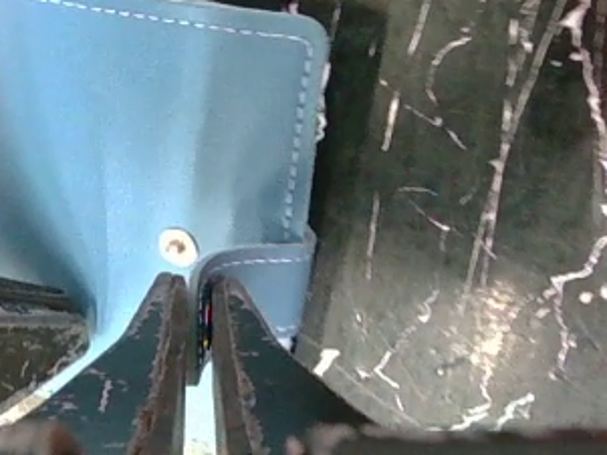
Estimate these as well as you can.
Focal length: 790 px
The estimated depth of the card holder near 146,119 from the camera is 156 mm.
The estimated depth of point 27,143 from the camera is 164 mm.
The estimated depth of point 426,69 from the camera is 157 mm.
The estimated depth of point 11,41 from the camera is 156 mm.
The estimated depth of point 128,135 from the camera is 158 mm.
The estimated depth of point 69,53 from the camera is 154 mm.
